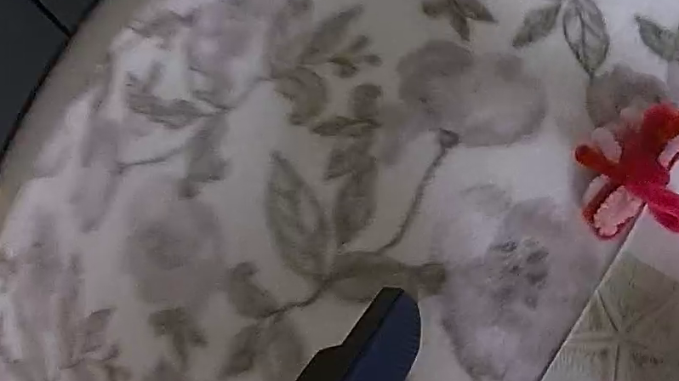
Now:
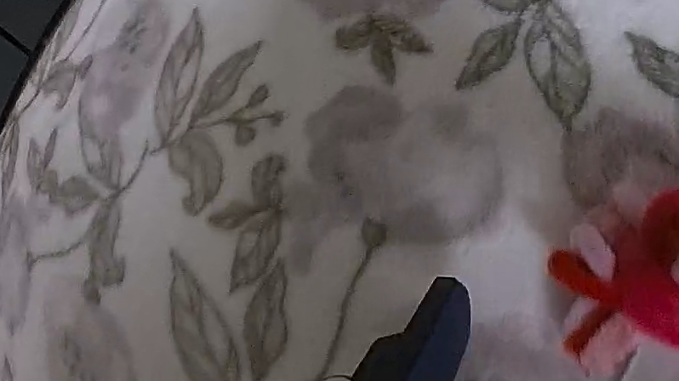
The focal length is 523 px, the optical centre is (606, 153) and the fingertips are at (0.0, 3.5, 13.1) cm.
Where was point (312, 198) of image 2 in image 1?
[401, 114]
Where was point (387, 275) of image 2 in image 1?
[455, 167]
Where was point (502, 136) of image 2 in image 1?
[545, 78]
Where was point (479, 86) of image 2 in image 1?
[529, 45]
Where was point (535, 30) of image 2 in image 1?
[570, 11]
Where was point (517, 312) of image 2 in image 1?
[549, 196]
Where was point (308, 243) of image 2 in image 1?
[396, 145]
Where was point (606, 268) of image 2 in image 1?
[615, 155]
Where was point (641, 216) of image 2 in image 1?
[640, 123]
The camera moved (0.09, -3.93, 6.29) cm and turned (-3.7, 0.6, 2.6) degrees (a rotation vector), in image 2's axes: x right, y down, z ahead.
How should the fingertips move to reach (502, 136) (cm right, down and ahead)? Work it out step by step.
In image 1: (545, 78)
Lens distortion: small
Corrected for the turn = (545, 78) rotated by (3.7, -0.6, -2.6) degrees = (535, 46)
Shift in y = 46 - 136 = -90 px
Pixels from centre = 46 - 153 = -107 px
Depth = (focal length * move down - pixels from centre * move ahead) / shift = (523 * (-3.93) - (-107) * 6.29) / (-90) = (-2055.39 - (-673.03)) / (-90) = -1382.36 / (-90) = 15.4 cm
Right of the camera = (x - centre x) * depth / focal length = (502 - 606) * 15.4 / 523 = -3.1 cm
Down from the camera = (y - centre y) * depth / focal length = (136 - 153) * 15.4 / 523 = -0.5 cm
From the fingertips = (right, down, depth) - fingertips = (-3.1, -0.5, 15.4) - (0.0, 3.5, 13.1) = (-3.1, -4.0, 2.3) cm
Between the fingers? no
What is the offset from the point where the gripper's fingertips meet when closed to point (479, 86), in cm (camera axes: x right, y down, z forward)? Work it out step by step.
In image 1: (529, 45)
Lens distortion: small
Corrected for the turn = (529, 45) rotated by (3.7, -0.6, -2.6) degrees = (516, 13)
Shift in y = 13 - 86 = -73 px
Pixels from centre = 13 - 153 = -140 px
Depth = (focal length * move down - pixels from centre * move ahead) / shift = (523 * (-3.93) - (-140) * 6.29) / (-73) = (-2055.39 - (-880.6)) / (-73) = -1174.79 / (-73) = 16.1 cm
Right of the camera = (x - centre x) * depth / focal length = (479 - 606) * 16.1 / 523 = -3.9 cm
Down from the camera = (y - centre y) * depth / focal length = (86 - 153) * 16.1 / 523 = -2.1 cm
From the fingertips = (right, down, depth) - fingertips = (-3.9, -2.1, 16.1) - (0.0, 3.5, 13.1) = (-3.9, -5.6, 3.0) cm
Between the fingers? no
